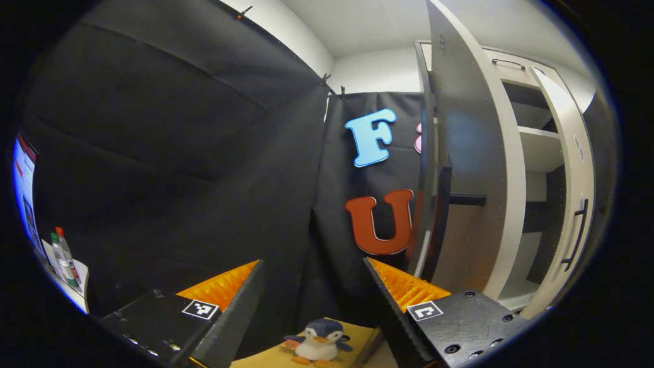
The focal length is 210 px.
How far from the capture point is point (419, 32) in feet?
3.904

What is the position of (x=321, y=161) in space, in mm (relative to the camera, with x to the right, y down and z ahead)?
(-33, -138, 1105)

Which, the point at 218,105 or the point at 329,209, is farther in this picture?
the point at 329,209

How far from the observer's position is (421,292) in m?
0.090

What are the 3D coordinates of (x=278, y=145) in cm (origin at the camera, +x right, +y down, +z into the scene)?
(-20.1, -17.9, 82.0)

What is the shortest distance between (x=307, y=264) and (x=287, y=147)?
680 millimetres

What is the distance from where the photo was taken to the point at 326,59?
69.29 inches

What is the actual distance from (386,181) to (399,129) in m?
0.327

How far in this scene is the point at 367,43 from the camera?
155.7 cm

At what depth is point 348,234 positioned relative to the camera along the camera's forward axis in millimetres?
968

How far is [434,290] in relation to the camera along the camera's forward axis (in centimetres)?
9.1

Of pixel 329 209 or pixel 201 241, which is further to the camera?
pixel 329 209

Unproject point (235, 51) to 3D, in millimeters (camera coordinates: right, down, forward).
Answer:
(-314, -513, 508)

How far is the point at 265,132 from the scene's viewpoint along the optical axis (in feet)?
2.453

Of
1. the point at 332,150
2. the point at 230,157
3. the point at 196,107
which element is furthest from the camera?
the point at 332,150

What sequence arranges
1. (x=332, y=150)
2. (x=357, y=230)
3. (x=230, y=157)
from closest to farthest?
(x=230, y=157), (x=357, y=230), (x=332, y=150)

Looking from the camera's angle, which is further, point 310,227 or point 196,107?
point 310,227

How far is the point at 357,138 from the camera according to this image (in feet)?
3.507

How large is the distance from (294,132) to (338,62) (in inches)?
62.09

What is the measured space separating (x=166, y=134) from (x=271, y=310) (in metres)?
0.920

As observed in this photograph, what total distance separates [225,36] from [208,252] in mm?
824

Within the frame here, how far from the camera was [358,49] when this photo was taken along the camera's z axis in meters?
1.691
